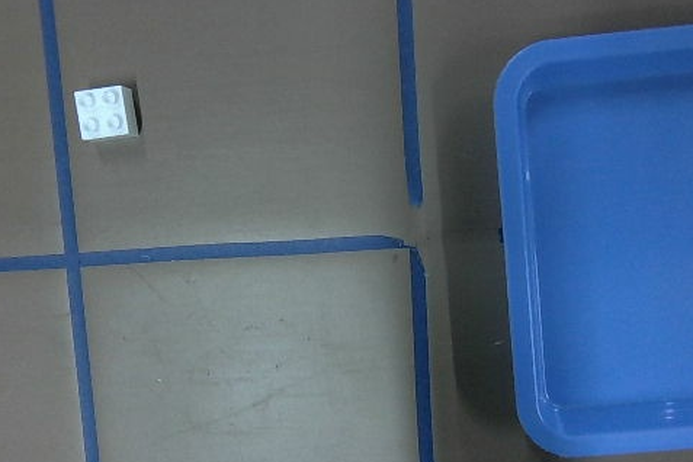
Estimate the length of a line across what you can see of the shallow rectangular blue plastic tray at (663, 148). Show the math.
Physical span: about 26.5 cm
Opposite edges: (656, 29), (685, 448)
Span in pixels = sqrt((685 - 656)^2 + (448 - 29)^2) = 420 px
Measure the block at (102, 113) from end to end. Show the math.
Physical span: about 3.7 cm
Opposite edges: (77, 117), (134, 109)
Span in pixels = sqrt((134 - 77)^2 + (117 - 109)^2) = 58 px
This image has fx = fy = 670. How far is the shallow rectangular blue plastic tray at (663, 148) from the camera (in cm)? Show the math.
Distance from the camera = focal length * physical span / span in pixels = 670 * 26.5 / 420 = 42.3 cm
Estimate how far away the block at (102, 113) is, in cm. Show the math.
Distance from the camera = focal length * physical span / span in pixels = 670 * 3.7 / 58 = 42.7 cm
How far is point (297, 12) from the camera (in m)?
0.45
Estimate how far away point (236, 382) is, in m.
0.48
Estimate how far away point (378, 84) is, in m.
0.45
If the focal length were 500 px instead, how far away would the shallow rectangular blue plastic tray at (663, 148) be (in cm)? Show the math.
Distance from the camera = focal length * physical span / span in pixels = 500 * 26.5 / 420 = 31.5 cm
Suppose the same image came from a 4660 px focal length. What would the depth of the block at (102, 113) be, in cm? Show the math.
Distance from the camera = focal length * physical span / span in pixels = 4660 * 3.7 / 58 = 297.3 cm
